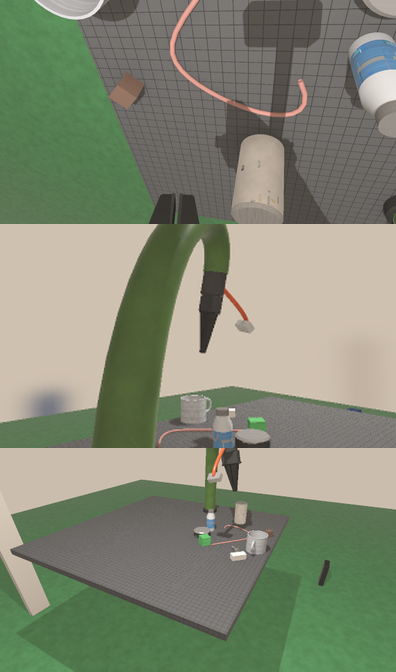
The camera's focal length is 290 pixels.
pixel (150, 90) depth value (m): 0.424
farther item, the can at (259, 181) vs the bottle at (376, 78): can
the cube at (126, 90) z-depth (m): 0.391
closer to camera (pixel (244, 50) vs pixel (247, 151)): pixel (244, 50)
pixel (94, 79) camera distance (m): 1.679
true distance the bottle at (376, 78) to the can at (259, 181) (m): 0.184
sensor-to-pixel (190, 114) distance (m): 0.439
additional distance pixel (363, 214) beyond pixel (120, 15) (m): 0.168
